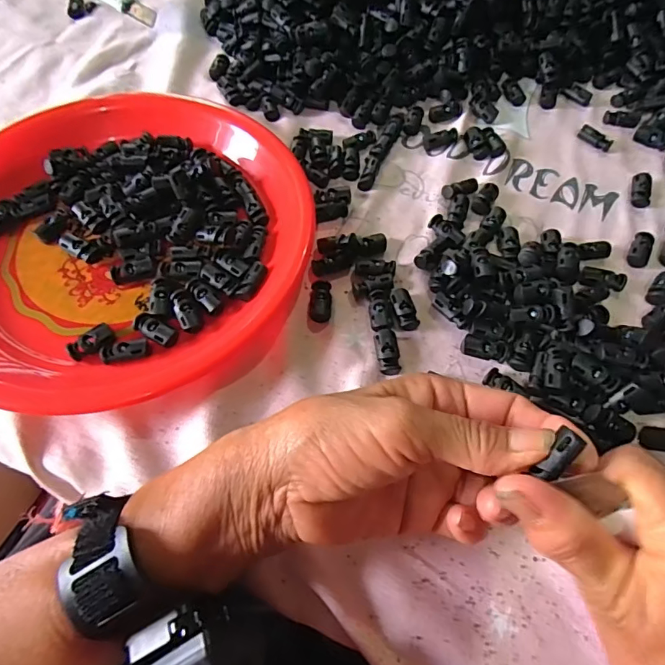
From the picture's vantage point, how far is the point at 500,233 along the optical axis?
1.082 feet

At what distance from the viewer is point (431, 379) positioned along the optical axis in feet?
0.723

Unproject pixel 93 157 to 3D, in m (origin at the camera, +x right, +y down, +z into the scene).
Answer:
(-0.182, -0.133, 0.354)

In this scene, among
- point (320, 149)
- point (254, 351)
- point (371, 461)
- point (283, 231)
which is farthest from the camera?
point (320, 149)

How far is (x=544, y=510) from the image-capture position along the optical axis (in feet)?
0.553

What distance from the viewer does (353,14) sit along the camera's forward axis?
0.399 meters

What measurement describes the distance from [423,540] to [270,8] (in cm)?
43.6

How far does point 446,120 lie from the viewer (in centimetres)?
39.3

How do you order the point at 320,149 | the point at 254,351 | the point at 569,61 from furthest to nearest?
the point at 569,61 → the point at 320,149 → the point at 254,351

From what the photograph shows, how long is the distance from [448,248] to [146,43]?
0.351 m

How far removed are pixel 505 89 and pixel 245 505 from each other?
401 mm

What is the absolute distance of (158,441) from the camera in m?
0.263

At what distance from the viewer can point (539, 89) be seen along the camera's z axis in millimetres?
412

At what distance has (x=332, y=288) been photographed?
314 millimetres

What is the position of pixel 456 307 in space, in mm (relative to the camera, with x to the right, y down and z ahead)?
(80, -16, 300)

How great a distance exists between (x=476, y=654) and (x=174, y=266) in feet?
0.900

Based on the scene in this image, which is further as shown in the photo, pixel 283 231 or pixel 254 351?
pixel 283 231

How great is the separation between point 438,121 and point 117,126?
0.260 m

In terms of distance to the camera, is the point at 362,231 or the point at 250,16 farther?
the point at 250,16

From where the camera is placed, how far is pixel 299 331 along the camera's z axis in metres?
0.299

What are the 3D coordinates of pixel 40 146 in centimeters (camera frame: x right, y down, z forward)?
(-21.8, -13.9, 34.7)

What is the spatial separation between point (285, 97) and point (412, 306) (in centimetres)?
22.0

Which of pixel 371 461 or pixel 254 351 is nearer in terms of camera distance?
pixel 371 461
